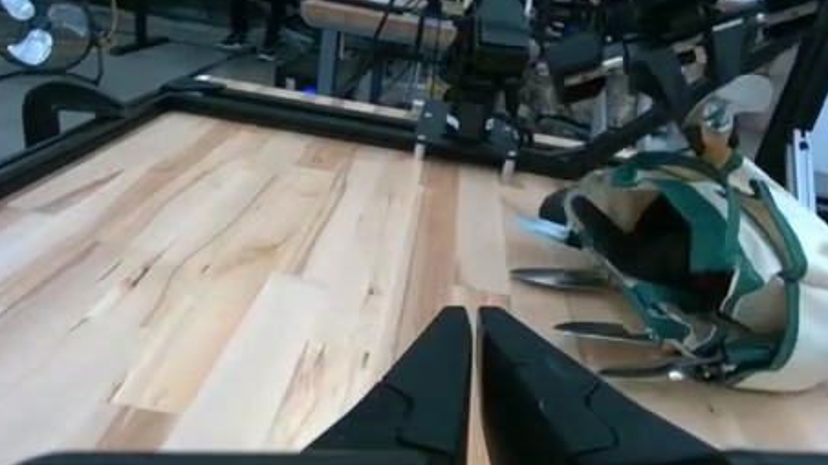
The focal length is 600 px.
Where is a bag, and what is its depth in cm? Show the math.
Location: (753, 291)
Edge pixels: (652, 336), (791, 196)
Apparent size = sqrt((791 - 652)^2 + (336 - 196)^2) = 197 px
True size ≈ 12.7 cm
Distance = focal length * true size / apparent size = 600 * 12.7 / 197 = 38.7 cm
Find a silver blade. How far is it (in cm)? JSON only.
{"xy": [554, 277], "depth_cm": 51.3}
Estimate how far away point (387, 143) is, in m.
0.779
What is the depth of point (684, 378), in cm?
41.1
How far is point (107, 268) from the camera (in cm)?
42.6
